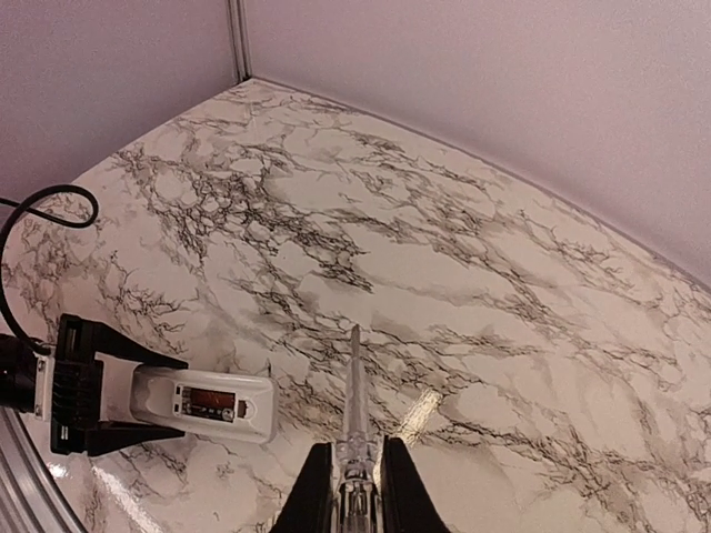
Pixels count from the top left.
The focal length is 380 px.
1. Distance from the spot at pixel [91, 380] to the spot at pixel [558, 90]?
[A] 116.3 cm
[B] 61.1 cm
B
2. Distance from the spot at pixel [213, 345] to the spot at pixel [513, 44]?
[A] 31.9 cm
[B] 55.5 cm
B
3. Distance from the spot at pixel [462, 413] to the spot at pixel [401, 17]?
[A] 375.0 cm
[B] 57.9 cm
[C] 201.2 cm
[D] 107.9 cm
B
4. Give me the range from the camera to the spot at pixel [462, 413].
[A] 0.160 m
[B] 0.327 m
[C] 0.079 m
B
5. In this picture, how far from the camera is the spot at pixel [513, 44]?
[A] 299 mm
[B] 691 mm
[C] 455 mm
C
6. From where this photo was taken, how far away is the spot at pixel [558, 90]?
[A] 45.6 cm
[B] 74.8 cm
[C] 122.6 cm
A
